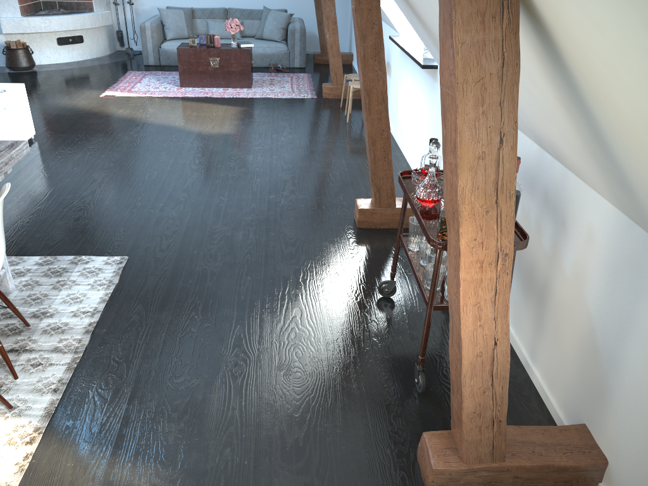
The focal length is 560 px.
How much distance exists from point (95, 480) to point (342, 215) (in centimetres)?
244

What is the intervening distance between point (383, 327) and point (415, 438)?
2.37 feet

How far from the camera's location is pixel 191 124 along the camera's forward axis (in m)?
5.82

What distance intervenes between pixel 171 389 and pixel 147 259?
1.17 meters

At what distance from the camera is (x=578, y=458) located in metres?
1.95

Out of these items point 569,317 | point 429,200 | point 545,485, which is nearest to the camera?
point 545,485

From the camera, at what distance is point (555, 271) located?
7.60 feet

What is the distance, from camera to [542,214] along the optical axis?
7.99 ft

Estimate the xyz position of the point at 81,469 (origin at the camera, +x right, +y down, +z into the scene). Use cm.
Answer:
(-88, 82, 204)

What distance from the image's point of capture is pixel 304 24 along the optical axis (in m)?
9.49

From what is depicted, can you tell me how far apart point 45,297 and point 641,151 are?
2.84 metres

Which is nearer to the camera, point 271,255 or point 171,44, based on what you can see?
point 271,255

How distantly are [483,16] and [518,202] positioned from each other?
1.09 metres

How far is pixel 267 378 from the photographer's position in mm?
2491

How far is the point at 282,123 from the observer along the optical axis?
5.97m

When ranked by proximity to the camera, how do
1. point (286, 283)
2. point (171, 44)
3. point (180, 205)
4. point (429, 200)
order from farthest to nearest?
point (171, 44)
point (180, 205)
point (286, 283)
point (429, 200)

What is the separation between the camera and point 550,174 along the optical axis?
235 centimetres

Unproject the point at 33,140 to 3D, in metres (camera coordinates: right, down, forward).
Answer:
(-2.72, -0.96, 5.25)

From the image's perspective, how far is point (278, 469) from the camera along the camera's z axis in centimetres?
206

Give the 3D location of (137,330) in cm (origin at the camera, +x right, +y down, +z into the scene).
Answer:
(-92, 43, 276)

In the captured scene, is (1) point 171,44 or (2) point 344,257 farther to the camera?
(1) point 171,44

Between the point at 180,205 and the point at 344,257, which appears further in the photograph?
the point at 180,205

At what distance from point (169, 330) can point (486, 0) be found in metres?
2.14
